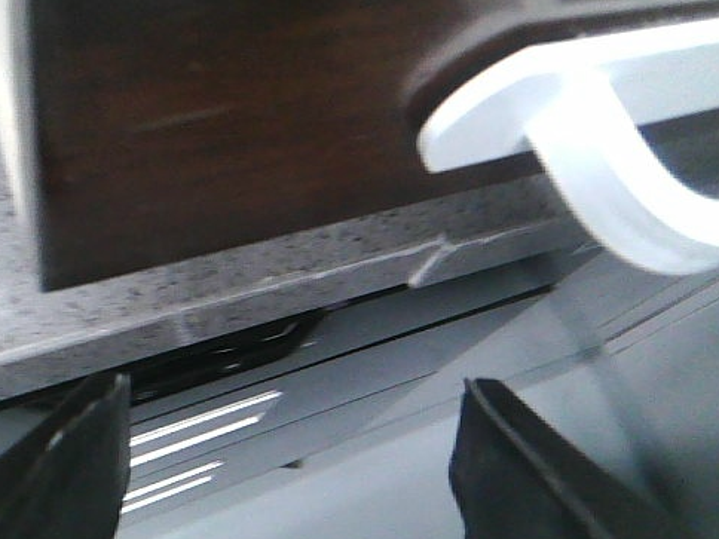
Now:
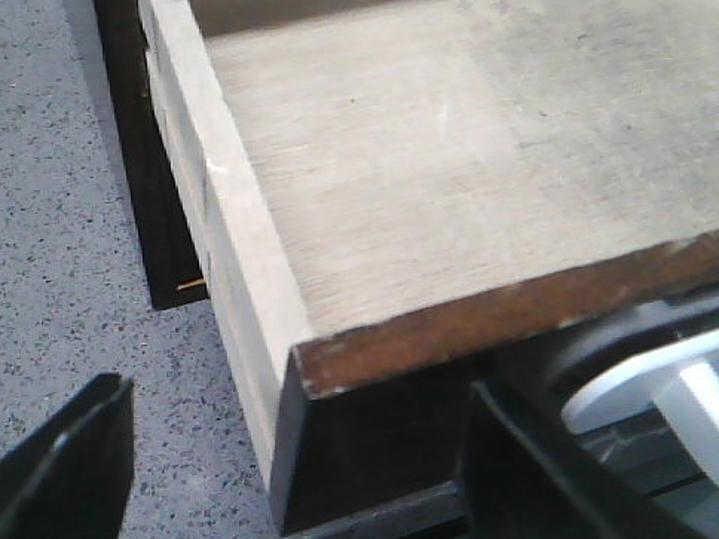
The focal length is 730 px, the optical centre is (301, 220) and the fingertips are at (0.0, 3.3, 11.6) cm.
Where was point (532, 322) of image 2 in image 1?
out of view
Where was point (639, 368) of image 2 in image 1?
[523, 73]
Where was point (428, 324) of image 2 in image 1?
out of view
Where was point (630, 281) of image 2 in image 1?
out of view
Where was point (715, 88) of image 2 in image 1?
out of view
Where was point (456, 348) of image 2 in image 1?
out of view
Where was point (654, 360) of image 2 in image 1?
[542, 63]
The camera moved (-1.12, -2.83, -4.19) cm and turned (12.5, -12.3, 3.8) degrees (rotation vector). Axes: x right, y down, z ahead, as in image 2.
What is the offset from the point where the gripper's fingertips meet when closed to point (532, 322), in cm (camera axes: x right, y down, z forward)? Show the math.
Match in image 1: out of view, so can't triangulate
Depth by eye ≈ 11.3 cm
Right of the camera = (x − centre x) × depth / focal length = (532 − 301) × 11.3 / 730 = 3.6 cm
Down from the camera = (y − centre y) × depth / focal length = (322 − 220) × 11.3 / 730 = 1.6 cm
From the fingertips = (right, down, depth) − fingertips = (3.6, 1.6, 11.3) − (0.0, 3.3, 11.6) = (3.6, -1.7, -0.3) cm
Would the fingertips close on that exact spot? no
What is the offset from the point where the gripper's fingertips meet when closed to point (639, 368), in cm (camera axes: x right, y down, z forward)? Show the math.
Match in image 1: (523, 73)
Lens distortion: small
Without the rotation = (523, 73) rotated by (-12.5, 12.3, -3.8) degrees = (696, 208)
Shift in y = 208 − 368 = -160 px
Pixels from centre = 208 − 220 = -12 px
Depth = (focal length × move down − pixels from centre × move ahead) / shift = (730 × (-2.83) − (-12) × (-4.19)) / (-160) = (-2065.9 − 50.28) / (-160) = -2116.18 / (-160) = 13.2 cm
Right of the camera = (x − centre x) × depth / focal length = (639 − 301) × 13.2 / 730 = 6.1 cm
Down from the camera = (y − centre y) × depth / focal length = (368 − 220) × 13.2 / 730 = 2.7 cm
From the fingertips = (right, down, depth) − fingertips = (6.1, 2.7, 13.2) − (0.0, 3.3, 11.6) = (6.1, -0.6, 1.6) cm
Would the fingertips close on that exact spot? no
